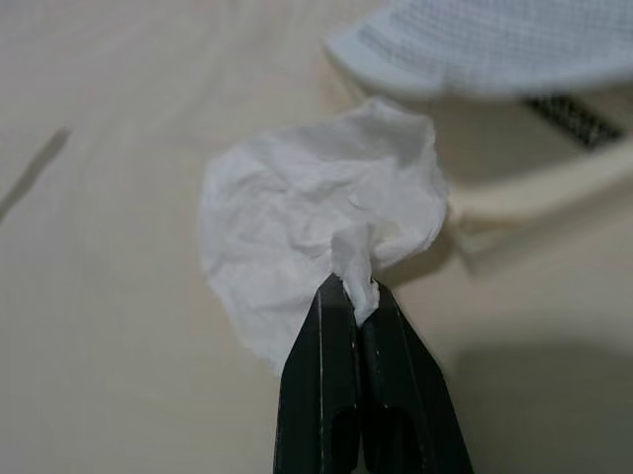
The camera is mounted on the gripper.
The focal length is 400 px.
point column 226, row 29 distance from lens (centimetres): 26.5
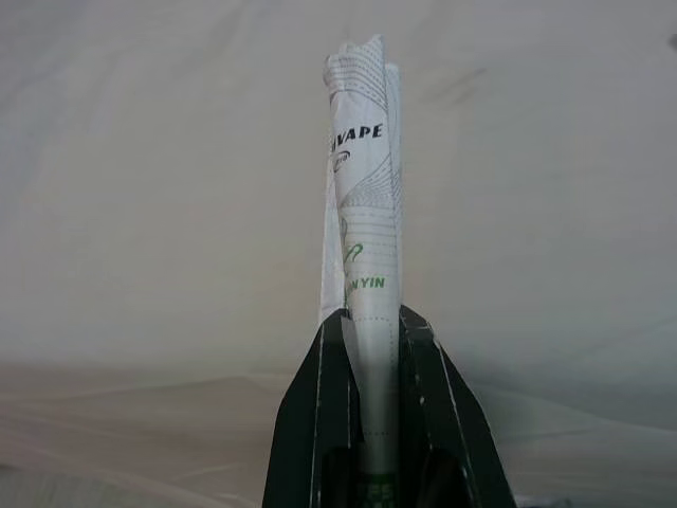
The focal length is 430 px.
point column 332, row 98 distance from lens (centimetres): 11.5
